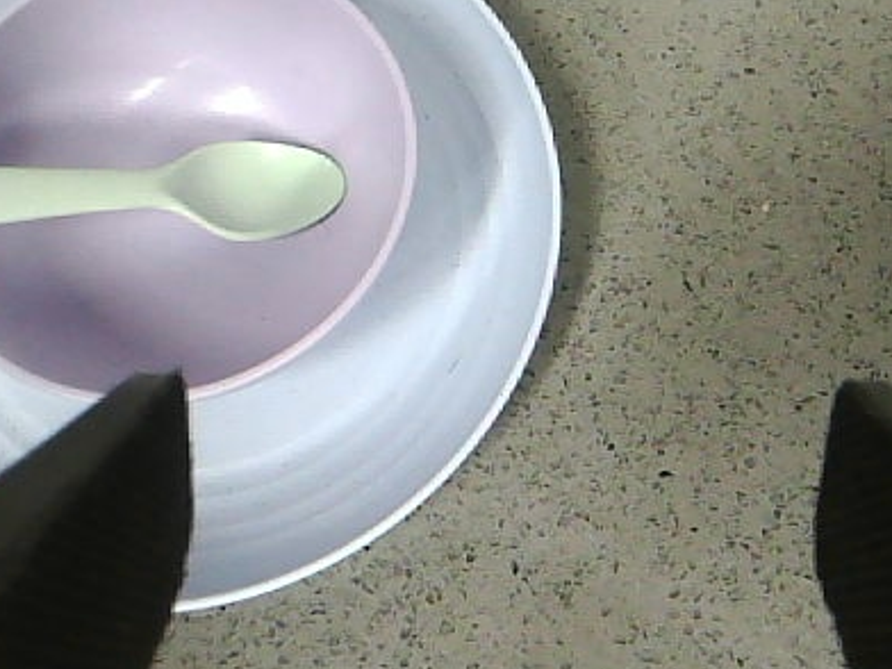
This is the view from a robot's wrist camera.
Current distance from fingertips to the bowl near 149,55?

26.1 cm

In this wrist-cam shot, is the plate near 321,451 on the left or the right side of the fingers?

left

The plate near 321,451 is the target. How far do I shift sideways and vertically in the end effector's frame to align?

5.4 cm to the left / 11.7 cm down

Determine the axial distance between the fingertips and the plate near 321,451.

17.0 cm

